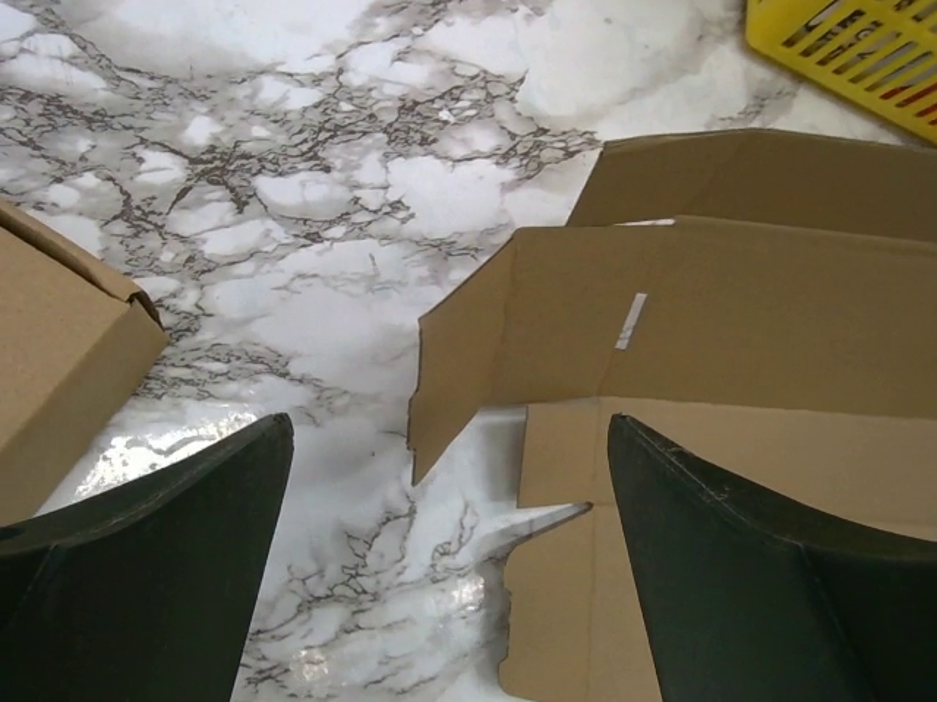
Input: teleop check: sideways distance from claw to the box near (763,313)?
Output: right 11.9 cm
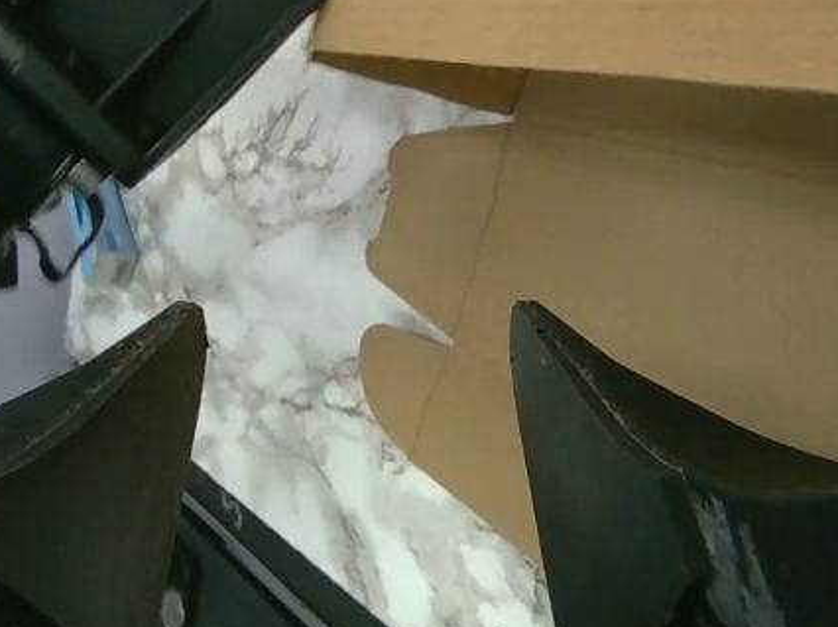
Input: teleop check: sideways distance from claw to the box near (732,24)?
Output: right 6.3 cm
